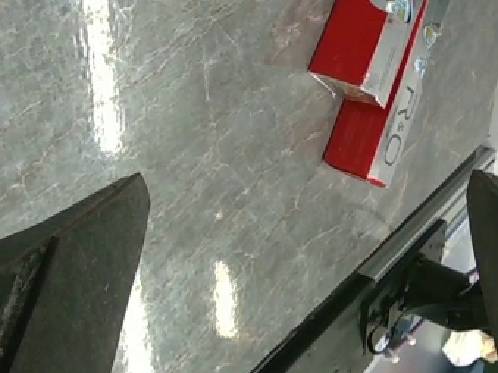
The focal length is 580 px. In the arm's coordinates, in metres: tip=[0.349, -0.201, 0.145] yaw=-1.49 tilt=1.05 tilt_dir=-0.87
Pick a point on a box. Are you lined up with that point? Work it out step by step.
Box: pixel (365, 41)
Where the gripper would land if lowered vertically: (22, 94)
Gap right in the picture ~ 0.216 m
Gap up in the picture ~ -0.018 m (measured parallel to the ground, though from here the point appears above the landing spot)
Picture right, in the arm's axes = (cos(yaw), sin(yaw)) = (cos(-1.49), sin(-1.49)) = (0.081, -0.997)
Picture up, in the arm's axes = (-sin(yaw), cos(yaw)) = (0.997, 0.081)
Move = gap right * picture right + gap up * picture up = 0.216 * (0.081, -0.997) + (-0.018) * (0.997, 0.081) = (0.000, -0.217) m
New position = tip + move = (0.349, -0.201) + (0.000, -0.217) = (0.349, -0.418) m
Distance to move = sqrt(0.000**2 + (-0.217)**2) = 0.217 m
Lined up (within 0.02 m)? 0.217 >= 0.02, so no
